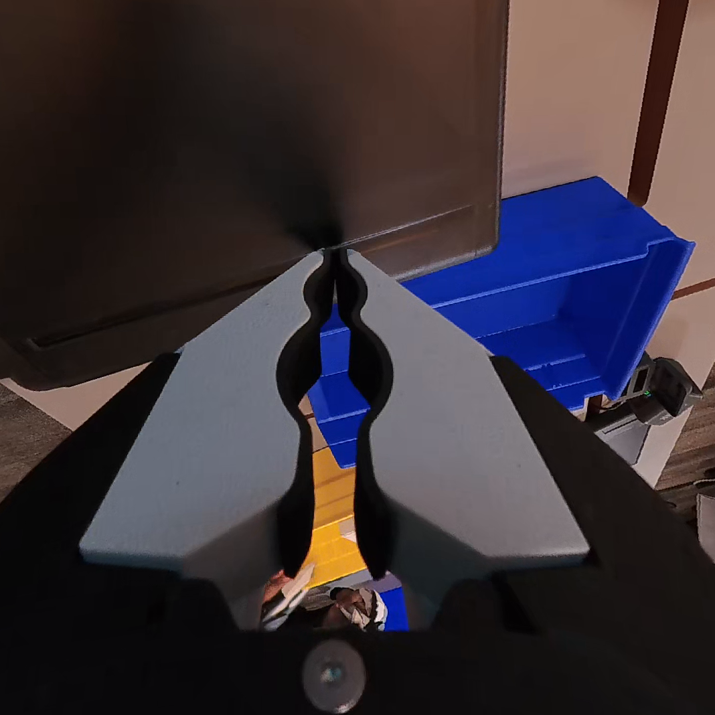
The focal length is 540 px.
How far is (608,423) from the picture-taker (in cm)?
82.3

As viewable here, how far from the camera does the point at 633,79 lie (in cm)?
37.5

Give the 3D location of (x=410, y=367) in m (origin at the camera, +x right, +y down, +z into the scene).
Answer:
(0.009, 0.001, 0.093)

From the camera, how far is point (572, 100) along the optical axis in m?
0.377

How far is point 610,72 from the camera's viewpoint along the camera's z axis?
366mm

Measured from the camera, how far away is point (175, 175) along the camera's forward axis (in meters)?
0.121

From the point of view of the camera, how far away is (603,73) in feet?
1.201

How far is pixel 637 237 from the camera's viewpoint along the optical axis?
0.387 meters

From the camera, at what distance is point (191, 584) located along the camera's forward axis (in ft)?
0.204

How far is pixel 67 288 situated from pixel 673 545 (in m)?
0.142

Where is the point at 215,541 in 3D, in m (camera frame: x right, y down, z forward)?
(-0.017, 0.022, 0.067)

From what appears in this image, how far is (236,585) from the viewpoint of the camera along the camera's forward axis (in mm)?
74

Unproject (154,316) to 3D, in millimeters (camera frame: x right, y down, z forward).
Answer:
(-60, -13, 156)
